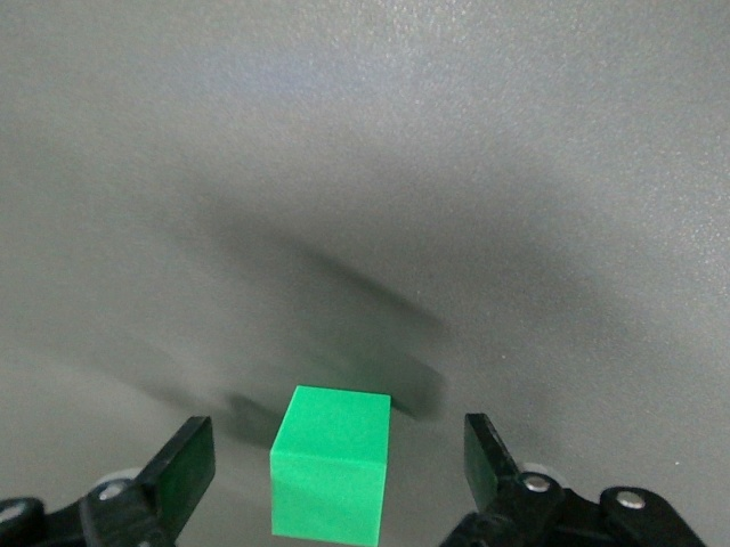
Estimate the distance between the camera and the point at [422, 506]. Roughly is fine.
Answer: The distance from the camera to the point at [422, 506] is 18 centimetres.
From the camera, how far is the cube at [332, 472]? Roughly is fine.
Answer: The cube at [332, 472] appears at a camera distance of 13 centimetres.
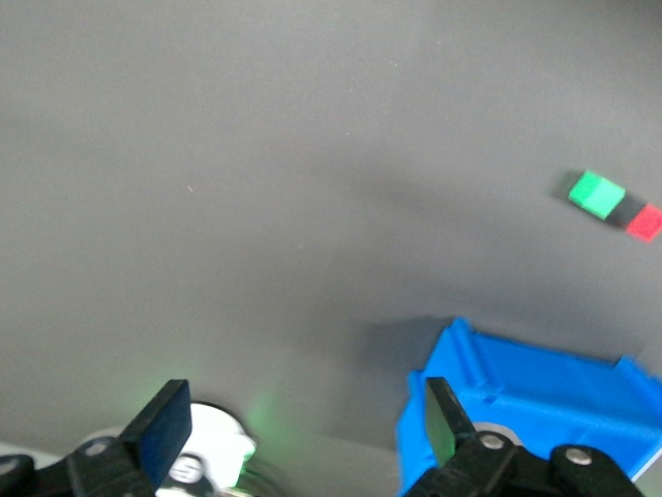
Estimate the distance between the camera and the green cube at [598, 193]. Roughly is fine.
Answer: The distance from the camera to the green cube at [598, 193] is 45 centimetres.
From the camera, how far is the point at [378, 461]? Roughly is fine.
Answer: The point at [378, 461] appears at a camera distance of 74 centimetres.
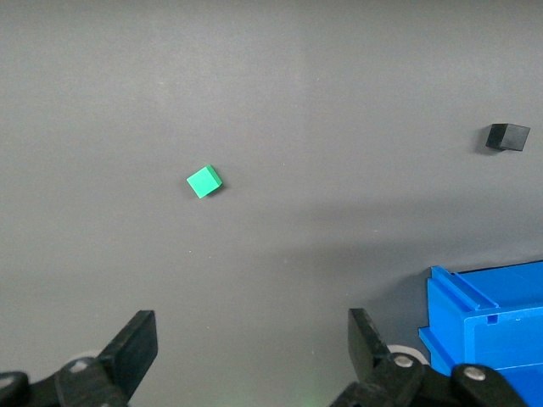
Estimate the distance between the camera and the black cube at [507, 135]. Roughly is fine.
Answer: The distance from the camera to the black cube at [507, 135] is 47 centimetres.
From the camera, how far is the green cube at [204, 181]? Roughly is fine.
Answer: The green cube at [204, 181] appears at a camera distance of 49 centimetres.
